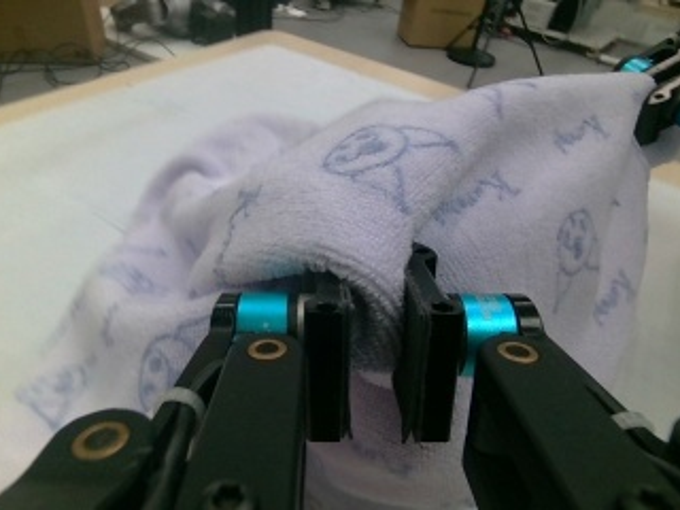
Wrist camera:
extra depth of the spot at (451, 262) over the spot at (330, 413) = 3.3 cm
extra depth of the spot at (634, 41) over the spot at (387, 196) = 323.5 cm
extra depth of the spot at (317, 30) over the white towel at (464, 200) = 260.7 cm
